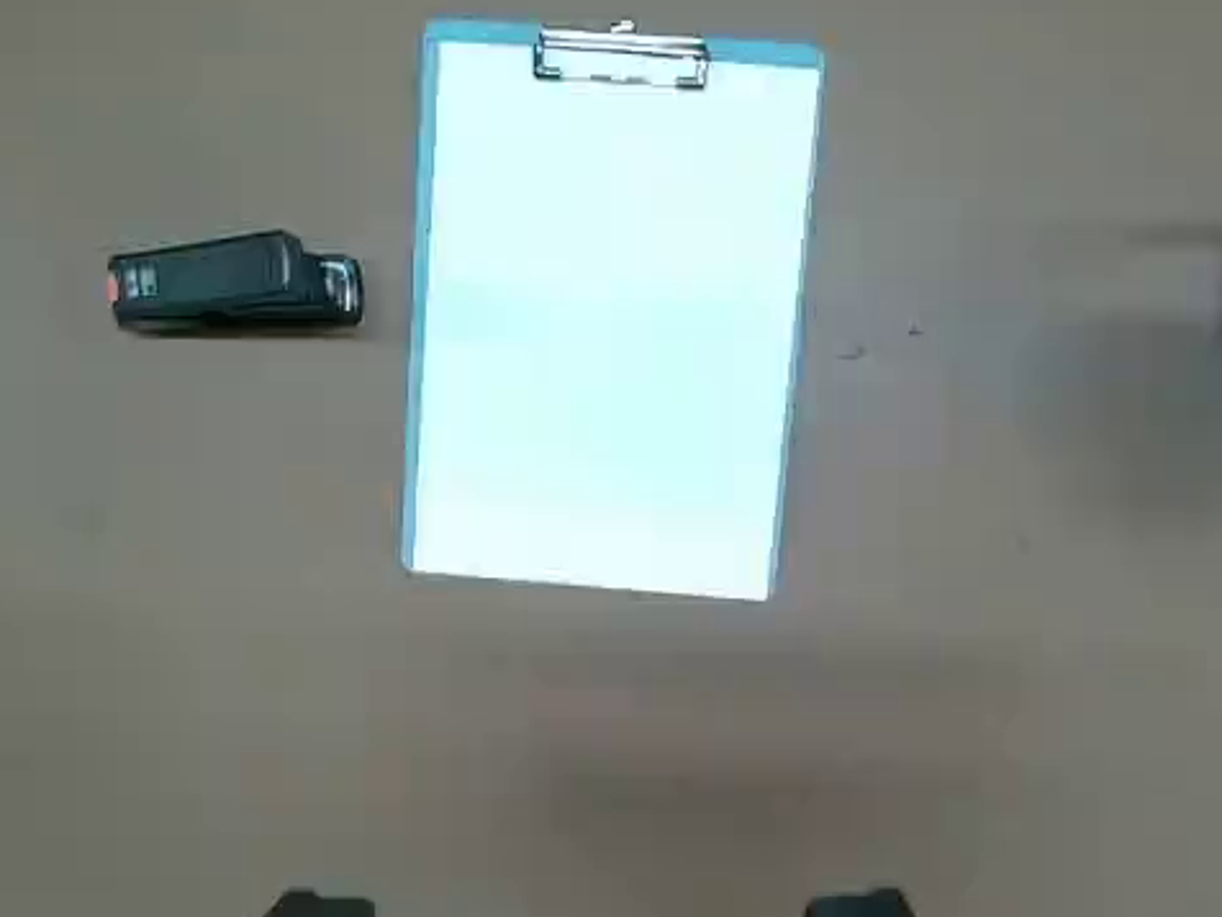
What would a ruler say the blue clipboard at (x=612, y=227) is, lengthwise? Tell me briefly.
The span of the blue clipboard at (x=612, y=227) along its longest direction is 310mm.
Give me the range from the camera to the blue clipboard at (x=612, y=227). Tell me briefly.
Along the camera's viewing axis, the blue clipboard at (x=612, y=227) is 557mm out.
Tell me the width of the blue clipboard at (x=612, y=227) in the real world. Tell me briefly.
The blue clipboard at (x=612, y=227) is roughly 219mm across.
